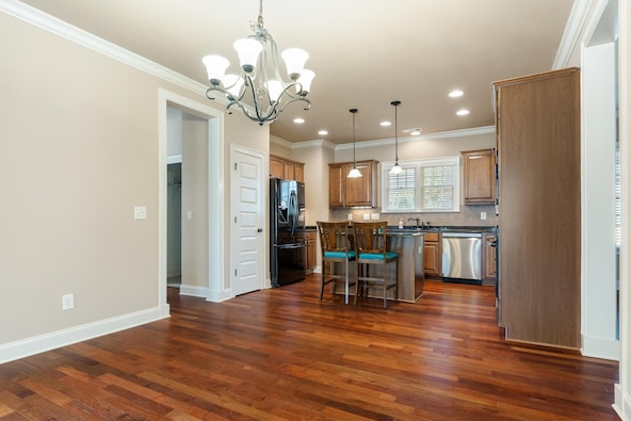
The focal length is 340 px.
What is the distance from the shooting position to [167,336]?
301 cm

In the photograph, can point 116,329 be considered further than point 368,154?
No

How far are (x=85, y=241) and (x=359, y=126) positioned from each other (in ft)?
14.7

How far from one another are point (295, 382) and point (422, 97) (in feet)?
12.8

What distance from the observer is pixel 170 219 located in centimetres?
637

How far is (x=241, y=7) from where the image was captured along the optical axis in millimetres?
2670

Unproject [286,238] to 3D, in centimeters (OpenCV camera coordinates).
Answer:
(-48, 45, 553)

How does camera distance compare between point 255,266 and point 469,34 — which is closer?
point 469,34

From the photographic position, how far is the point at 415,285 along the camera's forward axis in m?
4.33

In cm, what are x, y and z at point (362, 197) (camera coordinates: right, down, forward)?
(96, -26, 703)

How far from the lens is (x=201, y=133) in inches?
179

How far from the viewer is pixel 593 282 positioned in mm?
2553

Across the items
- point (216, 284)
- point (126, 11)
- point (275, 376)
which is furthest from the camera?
point (216, 284)

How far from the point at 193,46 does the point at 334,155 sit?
4635mm

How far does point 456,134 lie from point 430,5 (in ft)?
13.6

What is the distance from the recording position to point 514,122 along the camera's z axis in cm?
290

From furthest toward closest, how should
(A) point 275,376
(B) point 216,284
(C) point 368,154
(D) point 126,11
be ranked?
(C) point 368,154
(B) point 216,284
(D) point 126,11
(A) point 275,376

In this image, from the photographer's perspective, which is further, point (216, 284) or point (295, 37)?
point (216, 284)

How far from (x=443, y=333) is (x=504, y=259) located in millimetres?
838

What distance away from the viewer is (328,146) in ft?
24.1

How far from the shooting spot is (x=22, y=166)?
2586 mm

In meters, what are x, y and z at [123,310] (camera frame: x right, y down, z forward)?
(-1.85, 0.97, 3.26)

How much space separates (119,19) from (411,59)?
8.80ft
